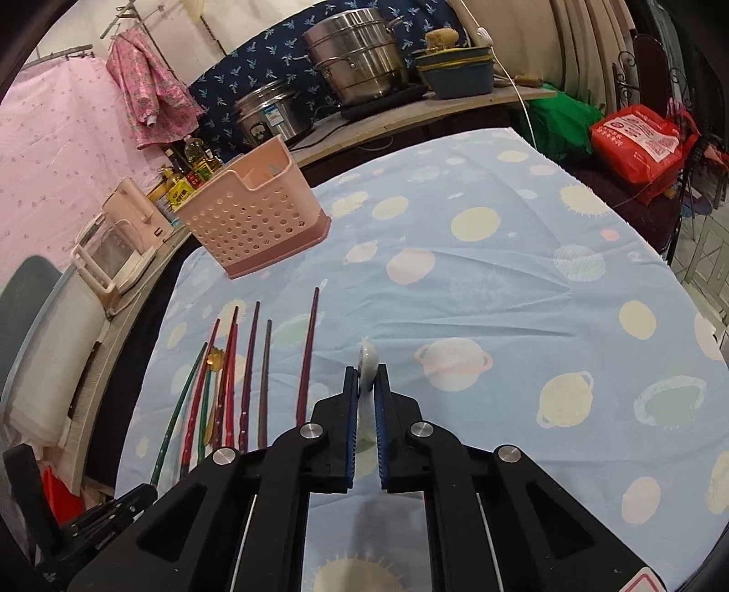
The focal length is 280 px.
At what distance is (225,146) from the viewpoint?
1.11 meters

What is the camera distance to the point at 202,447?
0.22 meters

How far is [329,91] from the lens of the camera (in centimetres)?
96.8

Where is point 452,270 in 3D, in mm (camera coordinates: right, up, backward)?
(75, 31, -237)

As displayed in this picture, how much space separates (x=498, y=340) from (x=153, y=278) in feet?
2.19

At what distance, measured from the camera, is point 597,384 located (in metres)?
0.13

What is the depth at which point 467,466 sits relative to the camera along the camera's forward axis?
6.1 centimetres

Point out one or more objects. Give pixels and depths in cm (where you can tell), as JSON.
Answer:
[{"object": "red bag", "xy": [638, 137]}, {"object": "rice cooker", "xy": [269, 114], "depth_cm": 76.7}, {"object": "white ceramic spoon", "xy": [367, 360], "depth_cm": 11.2}, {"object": "caddy", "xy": [255, 214], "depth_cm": 33.2}]

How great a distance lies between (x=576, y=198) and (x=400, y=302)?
0.757 ft

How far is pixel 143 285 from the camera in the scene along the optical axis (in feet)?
1.51

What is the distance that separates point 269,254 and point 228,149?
116.4 centimetres

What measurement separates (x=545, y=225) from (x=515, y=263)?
0.06m

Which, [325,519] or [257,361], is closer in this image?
[325,519]

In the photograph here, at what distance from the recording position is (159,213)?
0.67 meters

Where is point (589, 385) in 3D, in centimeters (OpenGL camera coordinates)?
(13.9, -5.0, -13.0)

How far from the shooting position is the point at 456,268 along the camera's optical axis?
0.24 meters

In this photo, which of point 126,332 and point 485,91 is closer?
point 126,332
